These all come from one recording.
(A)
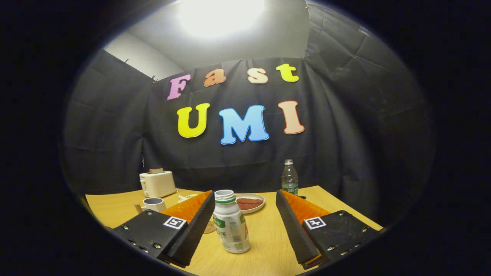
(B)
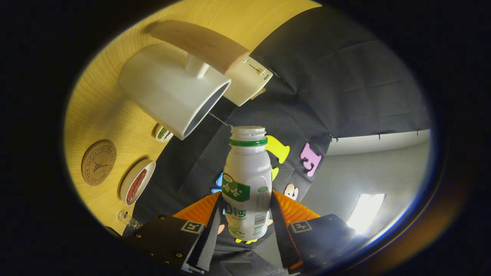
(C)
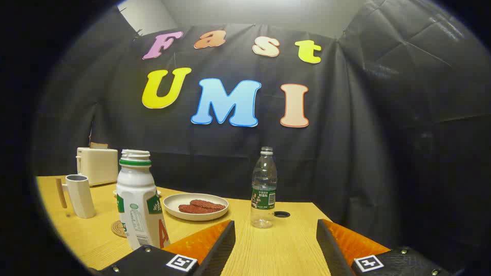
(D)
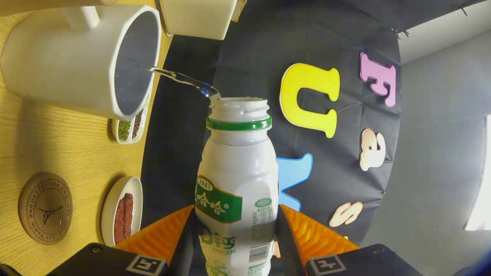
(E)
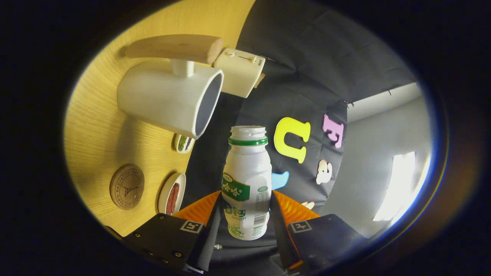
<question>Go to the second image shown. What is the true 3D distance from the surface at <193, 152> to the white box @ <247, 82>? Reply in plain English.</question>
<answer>They're about 51.4 cm apart.</answer>
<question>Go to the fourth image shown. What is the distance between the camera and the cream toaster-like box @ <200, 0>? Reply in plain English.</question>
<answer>35.3 cm or so.</answer>
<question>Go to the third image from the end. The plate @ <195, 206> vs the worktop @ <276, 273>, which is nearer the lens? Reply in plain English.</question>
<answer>The nearer one is the worktop.</answer>
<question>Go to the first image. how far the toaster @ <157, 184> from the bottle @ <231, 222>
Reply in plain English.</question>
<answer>Straight line: 67.1 cm.</answer>
